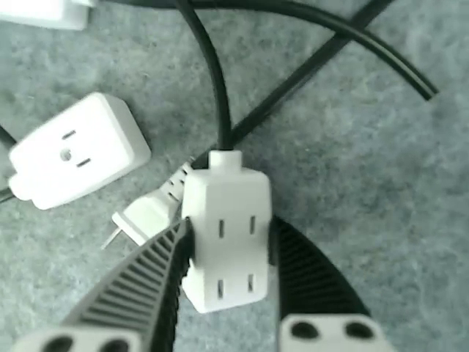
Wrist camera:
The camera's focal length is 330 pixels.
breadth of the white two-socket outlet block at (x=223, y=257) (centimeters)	2.5
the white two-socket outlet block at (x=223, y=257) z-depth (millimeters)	107
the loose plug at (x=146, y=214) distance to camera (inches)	5.0
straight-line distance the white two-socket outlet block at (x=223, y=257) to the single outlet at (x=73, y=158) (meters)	0.065
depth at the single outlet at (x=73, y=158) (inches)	4.7
